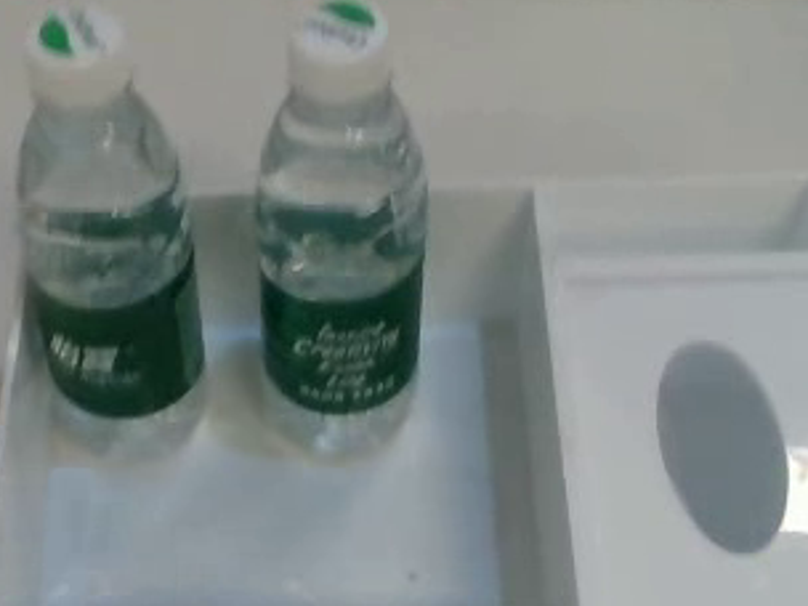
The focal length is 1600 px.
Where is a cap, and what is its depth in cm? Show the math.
Pixel: (341, 46)
Edges: (291, 50), (386, 50)
Size in the image = 386 − 291 = 95 px
Real size ≈ 2.9 cm
Distance from the camera = focal length × real size ÷ size in the image = 1600 × 2.9 ÷ 95 = 48.8 cm
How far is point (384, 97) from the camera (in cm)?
51.1
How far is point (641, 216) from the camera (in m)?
0.621
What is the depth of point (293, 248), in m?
0.545
